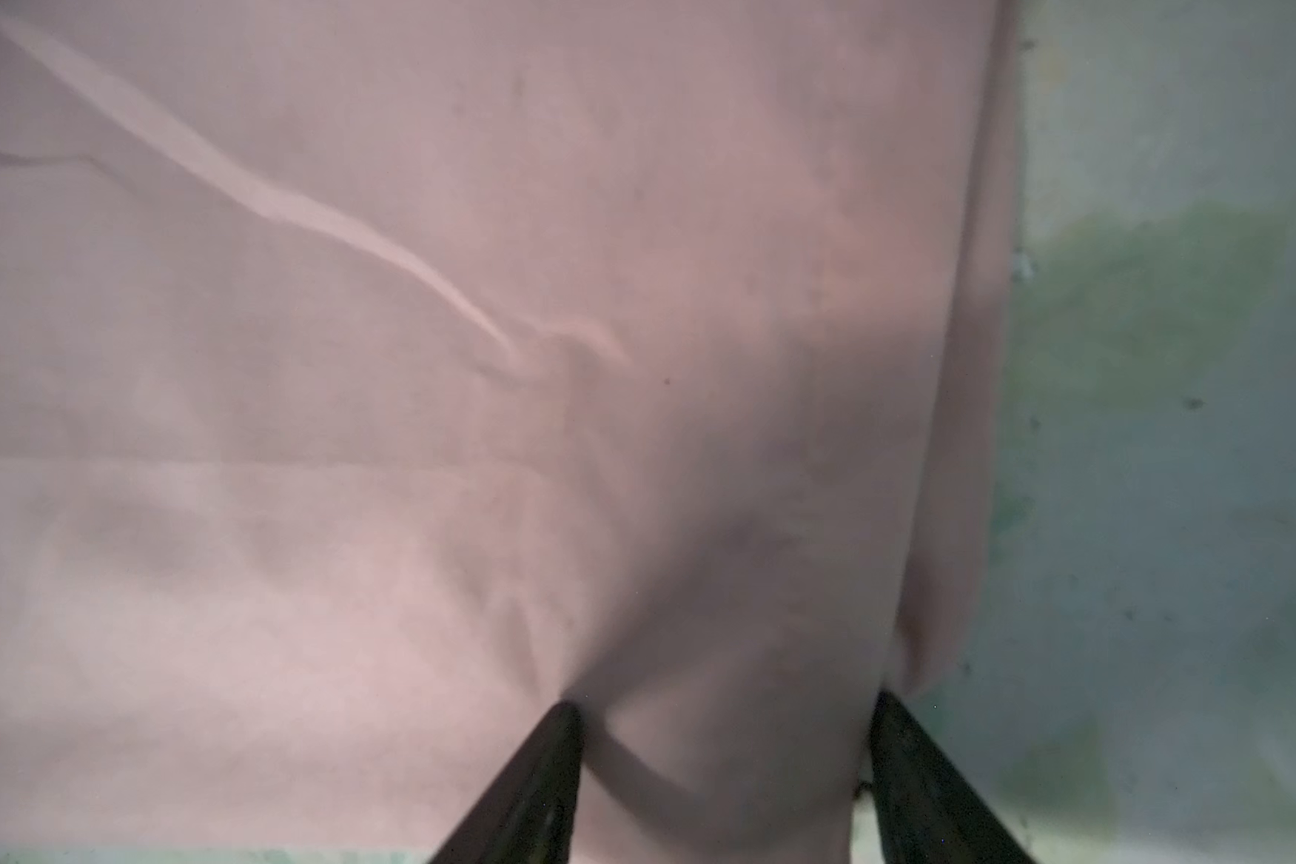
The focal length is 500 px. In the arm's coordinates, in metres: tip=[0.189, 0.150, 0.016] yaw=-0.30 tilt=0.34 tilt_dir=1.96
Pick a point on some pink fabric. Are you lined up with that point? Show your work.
Pink fabric: at (456, 361)
Going straight down, the gripper lands at: (710, 721)
Error right in the picture ≈ -0.042 m
Error up in the picture ≈ 0.064 m
Picture right, in the arm's axes = (cos(yaw), sin(yaw)) = (cos(-0.30), sin(-0.30)) = (0.955, -0.296)
Picture up, in the arm's axes = (-sin(yaw), cos(yaw)) = (0.296, 0.955)
Move = error right × picture right + error up × picture up = -0.042 × (0.955, -0.296) + 0.064 × (0.296, 0.955) = (-0.021, 0.074) m
Goal = tip + move = (0.189, 0.150) + (-0.021, 0.074) = (0.168, 0.224) m
Distance to move = √((-0.021)² + 0.074²) = 0.077 m
Lined up (within 0.02 m)? 0.077 ≥ 0.02, so no
